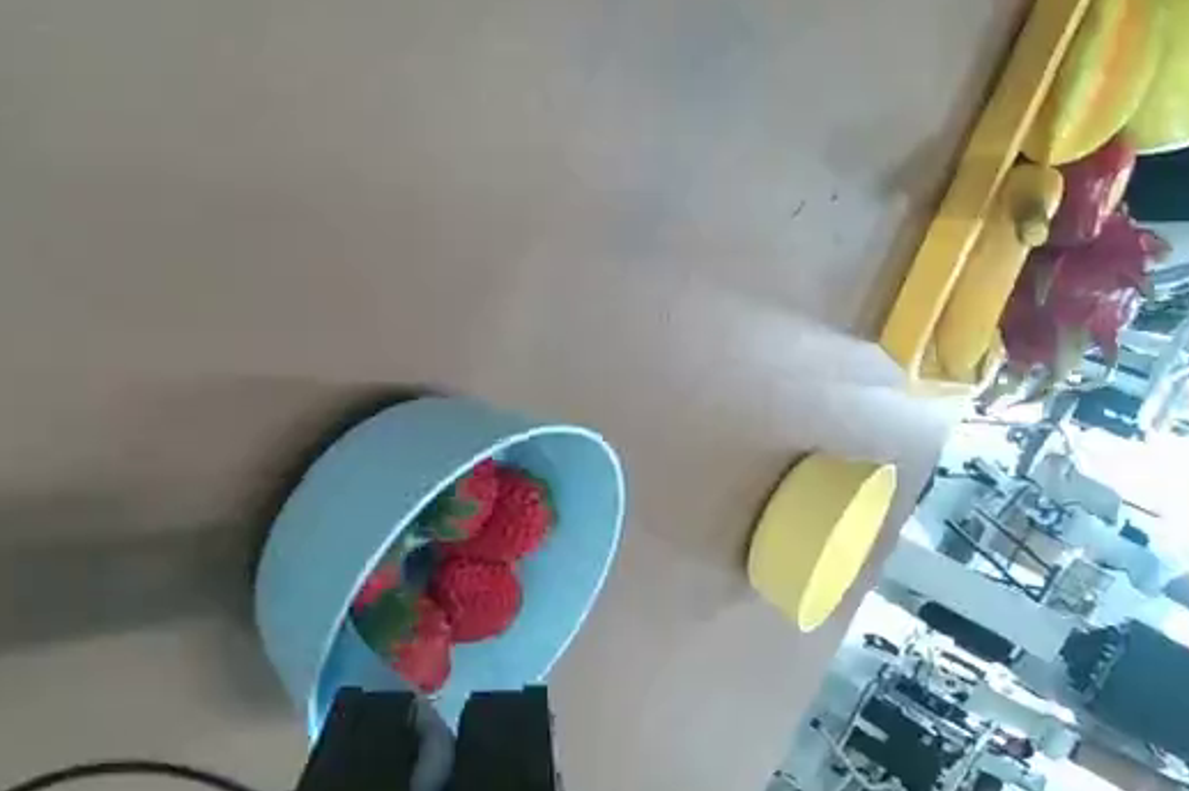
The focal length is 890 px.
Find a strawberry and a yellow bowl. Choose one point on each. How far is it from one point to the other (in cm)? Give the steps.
Strawberry: at (479, 592), depth ≈ 27.5 cm
Yellow bowl: at (822, 520), depth ≈ 51.6 cm
Difference in the image plane ≈ 19.4 cm
Depth difference = 51.6 − 27.5 = 24.1 cm
Distance = √(difference in the image plane² + depth difference²) = √(19.4² + 24.1²) = 30.9 cm
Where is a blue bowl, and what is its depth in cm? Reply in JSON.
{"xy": [362, 493], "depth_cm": 21.6}
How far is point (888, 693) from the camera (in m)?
5.625
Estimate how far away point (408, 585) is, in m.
0.268
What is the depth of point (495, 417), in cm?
23.4
